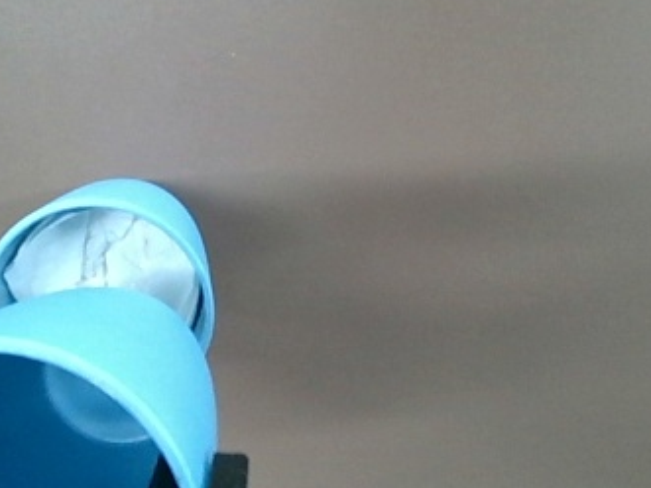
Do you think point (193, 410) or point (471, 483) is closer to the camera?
Point (193, 410).
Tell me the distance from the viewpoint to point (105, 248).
10 inches.
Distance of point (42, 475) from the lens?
8 inches.
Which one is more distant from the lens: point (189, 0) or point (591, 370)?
Point (591, 370).
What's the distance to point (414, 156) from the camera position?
14 inches.
